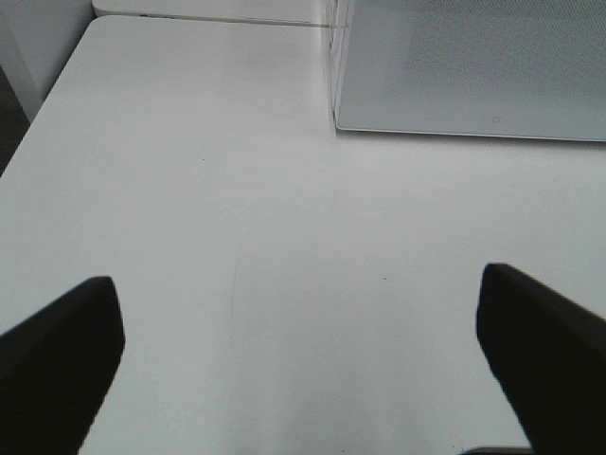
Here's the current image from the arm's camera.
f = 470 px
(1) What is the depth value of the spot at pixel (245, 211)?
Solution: 479 millimeters, roughly.
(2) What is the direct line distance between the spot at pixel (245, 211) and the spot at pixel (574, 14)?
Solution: Approximately 363 millimeters.
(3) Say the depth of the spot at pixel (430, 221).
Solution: 480 millimeters, roughly.
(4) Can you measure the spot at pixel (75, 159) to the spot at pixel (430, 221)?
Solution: Roughly 387 millimeters.
